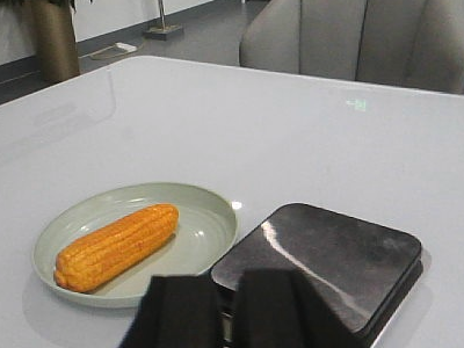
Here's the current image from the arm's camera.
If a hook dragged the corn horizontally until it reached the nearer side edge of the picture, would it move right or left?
left
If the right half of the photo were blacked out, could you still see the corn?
yes
